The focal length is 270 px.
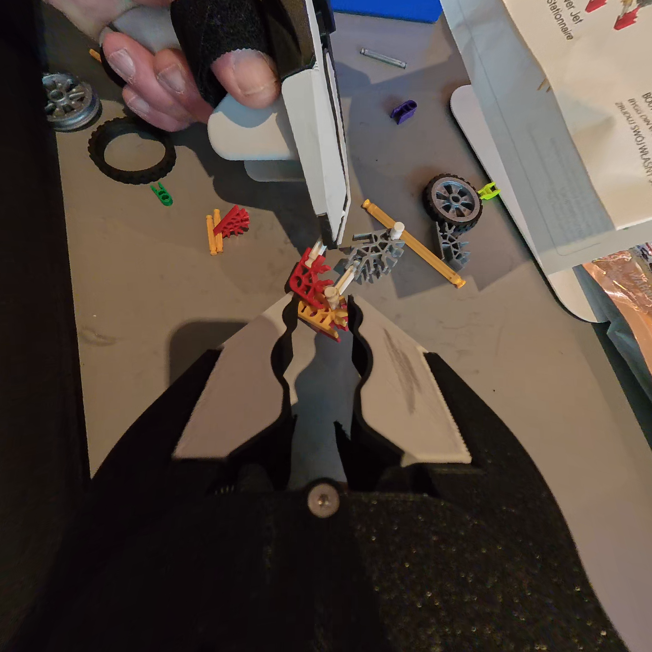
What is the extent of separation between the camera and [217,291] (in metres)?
0.156

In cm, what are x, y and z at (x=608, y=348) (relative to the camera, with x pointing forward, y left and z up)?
(19.4, -20.1, -1.6)

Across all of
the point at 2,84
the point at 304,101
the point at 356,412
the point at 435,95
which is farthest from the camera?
the point at 435,95

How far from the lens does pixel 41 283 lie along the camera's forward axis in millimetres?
127

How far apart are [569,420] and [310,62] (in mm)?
236

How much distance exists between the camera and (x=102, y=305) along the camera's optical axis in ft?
0.467

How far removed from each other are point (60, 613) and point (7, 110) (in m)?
0.222

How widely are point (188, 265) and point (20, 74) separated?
138 mm

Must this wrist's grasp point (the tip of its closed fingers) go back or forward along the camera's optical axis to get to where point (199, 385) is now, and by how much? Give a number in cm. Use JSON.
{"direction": "back", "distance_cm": 7.2}

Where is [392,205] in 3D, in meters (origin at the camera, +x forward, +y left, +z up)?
(0.196, -0.047, 0.086)

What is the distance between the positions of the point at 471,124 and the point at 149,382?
11.91 inches

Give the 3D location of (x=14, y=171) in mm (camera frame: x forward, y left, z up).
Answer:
(134, 153, 76)

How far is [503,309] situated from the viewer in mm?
188

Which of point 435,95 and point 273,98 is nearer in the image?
point 273,98

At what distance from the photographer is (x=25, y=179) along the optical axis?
0.136m

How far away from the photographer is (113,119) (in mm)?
170

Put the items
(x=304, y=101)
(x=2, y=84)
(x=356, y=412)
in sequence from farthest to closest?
(x=2, y=84) → (x=304, y=101) → (x=356, y=412)

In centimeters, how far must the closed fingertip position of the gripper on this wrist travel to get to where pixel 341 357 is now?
3.5

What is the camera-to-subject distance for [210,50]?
10.2cm

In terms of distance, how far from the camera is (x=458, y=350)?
173 mm

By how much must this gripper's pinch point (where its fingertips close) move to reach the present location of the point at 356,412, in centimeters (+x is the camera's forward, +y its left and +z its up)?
(-7.8, -0.8, -3.8)

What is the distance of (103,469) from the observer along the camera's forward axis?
6.0 centimetres

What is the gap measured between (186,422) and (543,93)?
21.5cm

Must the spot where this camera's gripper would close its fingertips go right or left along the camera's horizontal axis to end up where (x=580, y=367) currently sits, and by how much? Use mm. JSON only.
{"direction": "right", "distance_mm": 172}

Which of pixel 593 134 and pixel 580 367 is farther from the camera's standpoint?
pixel 580 367

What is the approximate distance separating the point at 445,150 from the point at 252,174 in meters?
0.160
